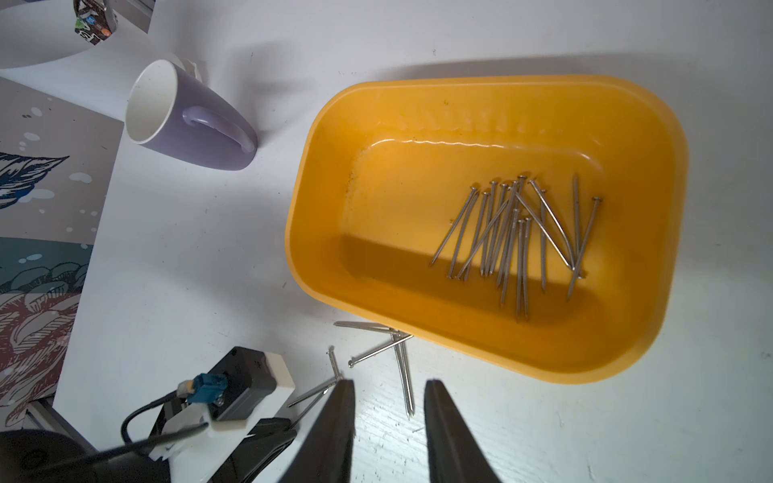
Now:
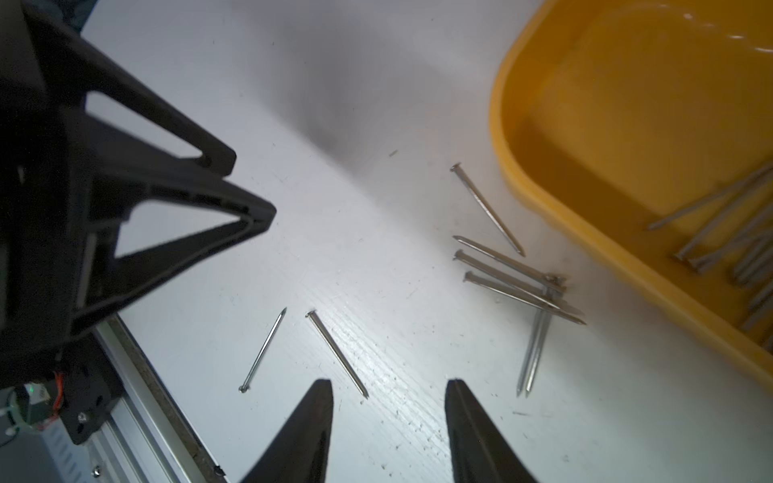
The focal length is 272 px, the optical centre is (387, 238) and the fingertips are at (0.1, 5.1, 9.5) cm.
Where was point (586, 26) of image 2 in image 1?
[352, 165]
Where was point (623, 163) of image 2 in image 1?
[403, 232]
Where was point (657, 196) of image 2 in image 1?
[427, 244]
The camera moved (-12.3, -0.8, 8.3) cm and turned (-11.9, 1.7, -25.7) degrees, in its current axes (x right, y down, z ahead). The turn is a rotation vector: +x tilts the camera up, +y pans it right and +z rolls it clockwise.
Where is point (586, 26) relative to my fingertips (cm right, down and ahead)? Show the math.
In image 1: (352, 165)
Lens distortion: small
With the camera's turn undone = (352, 165) rotated by (11.9, -1.7, 25.7) degrees = (392, 91)
Disparity in x = 392 - 586 = -194 px
Pixels from centre = 392 - 387 = 5 px
Depth = (focal length * move right - pixels from centre * move ahead) / disparity = (272 * (-12.3) - 5 * 8.3) / (-194) = (-3345.6 - 41.5) / (-194) = -3387.1 / (-194) = 17.5 cm
Right of the camera ≈ 12.9 cm
Down from the camera ≈ -12.8 cm
Offset = (right, down, depth) - fingertips = (12.9, -12.8, 17.5) - (0.1, 5.1, 9.5) = (12.8, -17.9, 8.0) cm
If I closed now, would that point be between the fingertips? no
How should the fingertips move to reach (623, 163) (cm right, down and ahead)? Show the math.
In image 1: (403, 232)
Lens distortion: small
With the camera's turn undone = (403, 232) rotated by (11.9, -1.7, 25.7) degrees = (409, 182)
Disparity in x = 409 - 623 = -214 px
Pixels from centre = 409 - 387 = 22 px
Depth = (focal length * move right - pixels from centre * move ahead) / disparity = (272 * (-12.3) - 22 * 8.3) / (-214) = (-3345.6 - 182.6) / (-214) = -3528.2 / (-214) = 16.5 cm
Right of the camera ≈ 14.4 cm
Down from the camera ≈ -4.3 cm
Offset = (right, down, depth) - fingertips = (14.4, -4.3, 16.5) - (0.1, 5.1, 9.5) = (14.3, -9.4, 7.0) cm
If I closed now, would that point be between the fingertips? no
